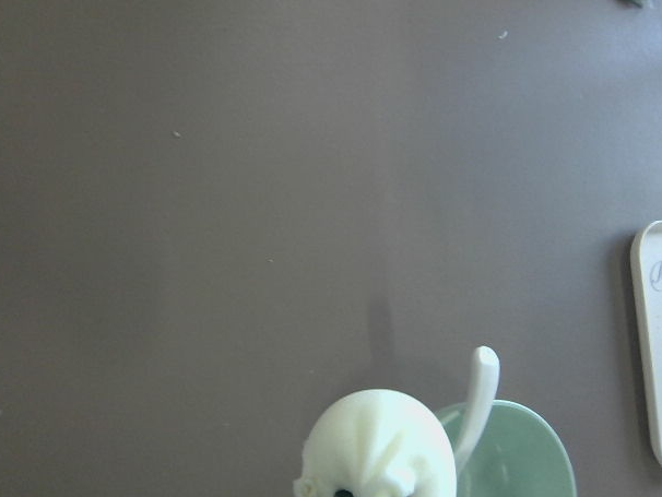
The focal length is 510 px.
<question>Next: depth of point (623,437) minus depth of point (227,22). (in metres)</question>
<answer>0.103 m</answer>
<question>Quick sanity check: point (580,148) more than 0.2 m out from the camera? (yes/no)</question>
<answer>yes</answer>
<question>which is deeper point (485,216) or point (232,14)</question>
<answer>point (485,216)</answer>
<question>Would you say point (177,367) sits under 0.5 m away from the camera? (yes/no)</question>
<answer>yes</answer>
